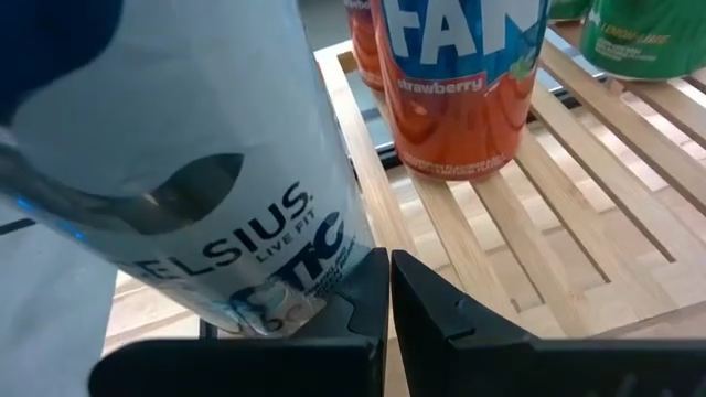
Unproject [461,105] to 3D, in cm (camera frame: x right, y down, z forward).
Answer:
(4.0, -3.7, 13.5)

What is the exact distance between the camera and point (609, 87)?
0.20 metres

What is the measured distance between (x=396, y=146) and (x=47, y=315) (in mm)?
1907

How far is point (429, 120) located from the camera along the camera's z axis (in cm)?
14.6

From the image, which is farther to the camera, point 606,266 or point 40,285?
point 40,285

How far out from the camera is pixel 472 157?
0.16 m

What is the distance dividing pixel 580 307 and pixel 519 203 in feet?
0.17

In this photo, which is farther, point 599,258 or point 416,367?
point 599,258

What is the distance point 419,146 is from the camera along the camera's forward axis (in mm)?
162

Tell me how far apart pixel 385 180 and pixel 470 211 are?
1.80 inches

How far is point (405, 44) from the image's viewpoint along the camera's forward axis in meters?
0.12

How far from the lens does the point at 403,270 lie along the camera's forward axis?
0.288 ft

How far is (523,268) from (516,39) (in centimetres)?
8.9

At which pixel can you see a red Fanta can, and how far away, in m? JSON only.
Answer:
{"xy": [458, 82], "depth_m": 0.127}

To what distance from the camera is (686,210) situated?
155 mm

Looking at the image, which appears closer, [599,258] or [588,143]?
[599,258]

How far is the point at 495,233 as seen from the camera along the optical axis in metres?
0.16

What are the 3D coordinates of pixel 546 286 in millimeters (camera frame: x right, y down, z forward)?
(76, 34, 142)
